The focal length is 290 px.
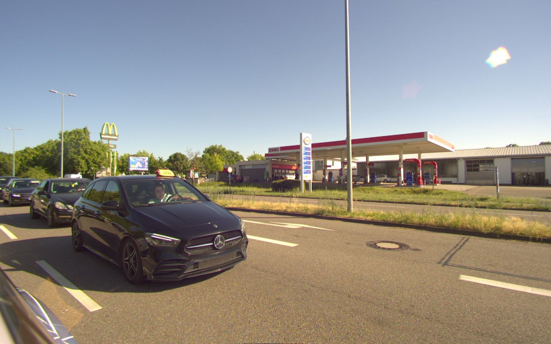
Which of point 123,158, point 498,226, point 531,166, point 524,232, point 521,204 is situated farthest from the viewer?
point 123,158

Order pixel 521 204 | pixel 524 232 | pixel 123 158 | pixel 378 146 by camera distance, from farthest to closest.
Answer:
pixel 123 158 > pixel 378 146 > pixel 521 204 > pixel 524 232

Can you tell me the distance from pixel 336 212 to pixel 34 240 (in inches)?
338

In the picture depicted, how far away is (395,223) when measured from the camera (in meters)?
8.15

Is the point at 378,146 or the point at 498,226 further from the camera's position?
the point at 378,146

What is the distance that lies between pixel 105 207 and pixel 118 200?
2.82 ft

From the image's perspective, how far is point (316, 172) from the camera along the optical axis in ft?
220

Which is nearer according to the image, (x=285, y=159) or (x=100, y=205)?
(x=100, y=205)

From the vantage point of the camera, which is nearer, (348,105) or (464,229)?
(464,229)

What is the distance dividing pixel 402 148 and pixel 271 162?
25.4m

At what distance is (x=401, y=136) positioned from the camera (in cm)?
3245

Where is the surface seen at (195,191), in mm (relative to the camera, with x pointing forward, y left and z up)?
(5522, 1467, -385)

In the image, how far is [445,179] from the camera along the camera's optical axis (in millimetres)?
49849

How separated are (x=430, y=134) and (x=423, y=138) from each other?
1.27 metres

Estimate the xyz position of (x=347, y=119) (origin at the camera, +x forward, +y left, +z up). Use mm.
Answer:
(9801, -2604, 1732)

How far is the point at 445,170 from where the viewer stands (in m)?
49.9

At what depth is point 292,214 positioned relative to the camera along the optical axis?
10.5 metres

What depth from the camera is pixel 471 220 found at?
7.37 meters

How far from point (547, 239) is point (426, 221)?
2.42 metres

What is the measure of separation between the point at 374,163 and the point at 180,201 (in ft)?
186

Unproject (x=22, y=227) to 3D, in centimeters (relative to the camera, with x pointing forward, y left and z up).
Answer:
(892, 774, -170)

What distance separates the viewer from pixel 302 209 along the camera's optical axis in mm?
10682

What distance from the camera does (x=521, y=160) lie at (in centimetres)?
4367
